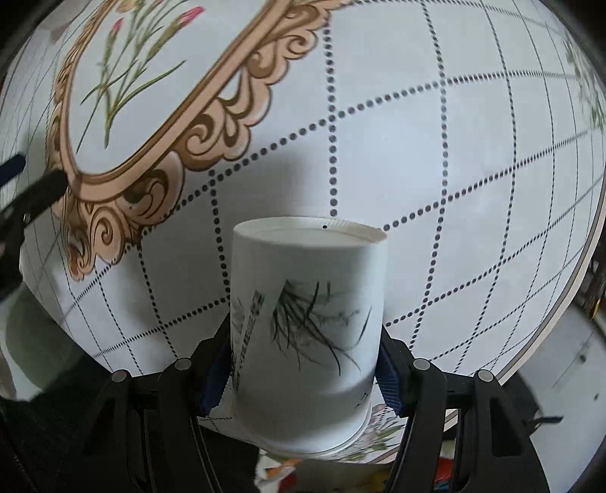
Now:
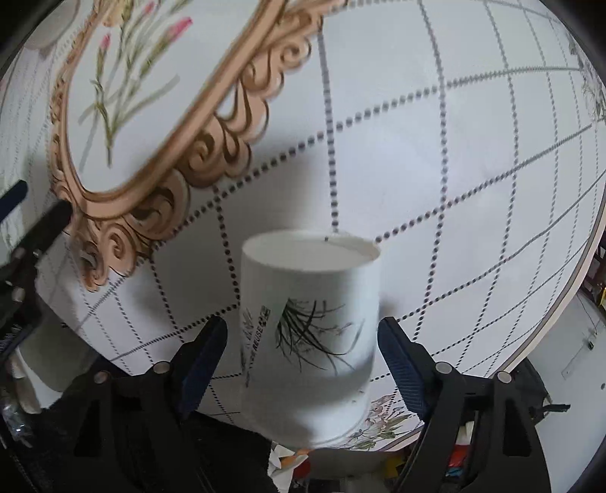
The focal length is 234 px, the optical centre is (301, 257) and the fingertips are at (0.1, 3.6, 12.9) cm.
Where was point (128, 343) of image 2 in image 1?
[111, 338]
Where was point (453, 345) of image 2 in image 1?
[451, 350]
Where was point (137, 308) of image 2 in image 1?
[122, 299]
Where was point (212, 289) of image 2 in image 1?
[200, 281]
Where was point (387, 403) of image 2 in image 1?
[380, 412]
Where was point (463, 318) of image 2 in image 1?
[462, 321]
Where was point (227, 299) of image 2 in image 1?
[215, 292]
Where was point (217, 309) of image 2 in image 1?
[204, 303]
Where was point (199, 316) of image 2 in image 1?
[184, 310]
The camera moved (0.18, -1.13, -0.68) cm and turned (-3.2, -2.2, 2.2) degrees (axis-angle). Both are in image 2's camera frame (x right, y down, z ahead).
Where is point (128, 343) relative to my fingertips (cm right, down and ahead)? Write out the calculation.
In image 1: (111, 338)
Lens distortion: too large to triangulate
Depth ~ 18.0 cm
Right of the camera ~ -17.8 cm
Down from the camera ~ 8.9 cm
From the fingertips = (right, down, depth) - fingertips = (-17.8, 8.9, 18.0) - (0.1, 3.6, 12.9) = (-17.9, 5.3, 5.1) cm
Is that point where the fingertips would close? no
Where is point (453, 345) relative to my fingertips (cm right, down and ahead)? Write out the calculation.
In image 1: (451, 350)
Lens distortion: too large to triangulate
Depth ~ 15.1 cm
Right of the camera ~ 12.4 cm
Down from the camera ~ 7.2 cm
From the fingertips = (right, down, depth) - fingertips = (12.4, 7.2, 15.1) - (0.1, 3.6, 12.9) = (12.3, 3.6, 2.2) cm
Is that point where the fingertips would close? no
